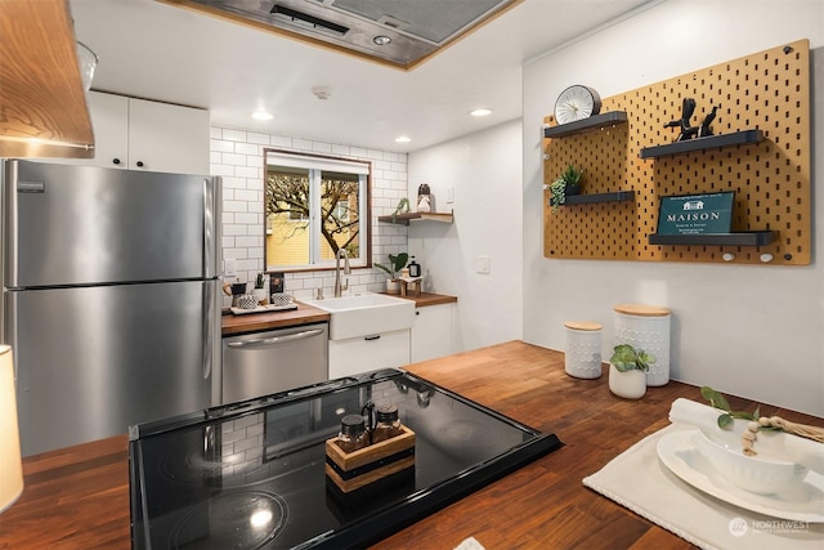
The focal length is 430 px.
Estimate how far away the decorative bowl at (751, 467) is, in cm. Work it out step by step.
Edge pixels: (694, 441), (803, 480)
Real size ≈ 20.6 cm
Size in pixels = √((803 - 694)² + (480 - 441)²) = 116 px
Distance from the camera = focal length × real size / size in pixels = 430 × 20.6 / 116 = 76.4 cm
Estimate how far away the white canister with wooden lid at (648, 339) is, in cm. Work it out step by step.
Edge pixels: (647, 305), (647, 386)
Real size ≈ 26.1 cm
Size in pixels = 386 - 305 = 81 px
Distance from the camera = focal length × real size / size in pixels = 430 × 26.1 / 81 = 138.6 cm
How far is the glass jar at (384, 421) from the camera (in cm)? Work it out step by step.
Edge pixels: (386, 405), (386, 439)
Real size ≈ 6.9 cm
Size in pixels = 439 - 405 = 34 px
Distance from the camera = focal length × real size / size in pixels = 430 × 6.9 / 34 = 87.3 cm
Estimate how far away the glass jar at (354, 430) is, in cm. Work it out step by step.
Edge pixels: (351, 413), (351, 452)
Real size ≈ 7.3 cm
Size in pixels = 452 - 413 = 39 px
Distance from the camera = focal length × real size / size in pixels = 430 × 7.3 / 39 = 80.5 cm
